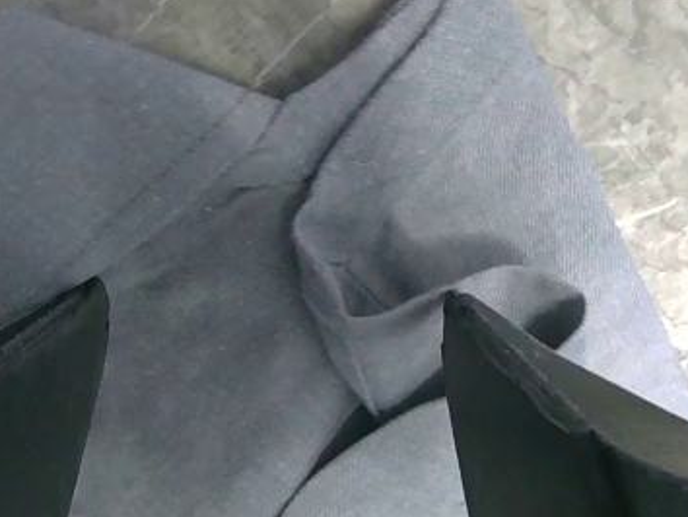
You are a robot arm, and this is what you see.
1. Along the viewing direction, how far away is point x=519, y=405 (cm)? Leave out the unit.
10.0
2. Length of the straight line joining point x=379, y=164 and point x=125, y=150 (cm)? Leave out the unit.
5.1
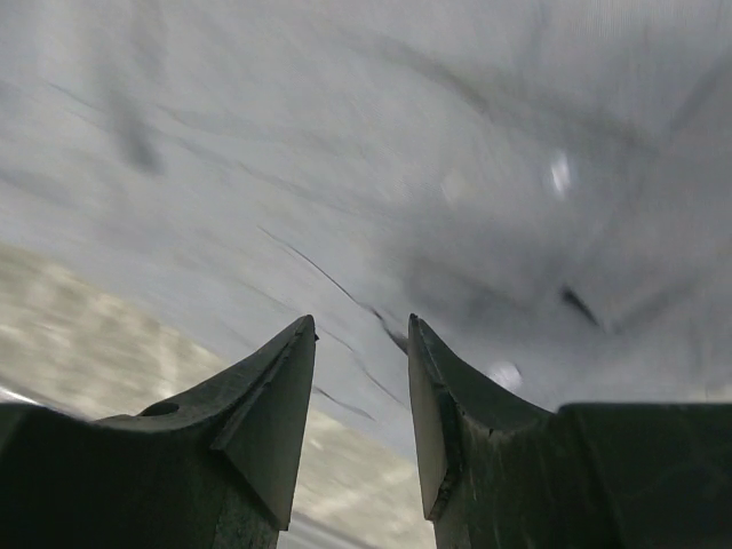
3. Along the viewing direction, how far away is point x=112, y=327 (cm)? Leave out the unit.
24.4
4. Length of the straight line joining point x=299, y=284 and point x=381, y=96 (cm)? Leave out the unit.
8.8
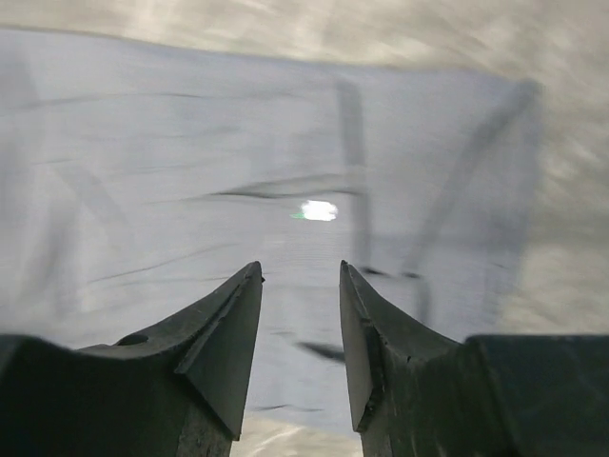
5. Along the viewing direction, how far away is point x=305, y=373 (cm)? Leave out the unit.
25.5
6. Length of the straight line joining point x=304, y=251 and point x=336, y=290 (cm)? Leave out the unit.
3.1
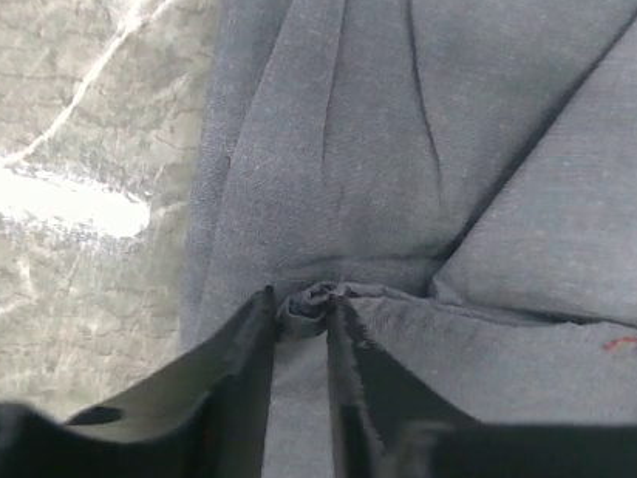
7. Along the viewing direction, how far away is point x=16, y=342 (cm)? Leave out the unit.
16.9
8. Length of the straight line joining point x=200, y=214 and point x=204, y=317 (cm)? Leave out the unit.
2.9
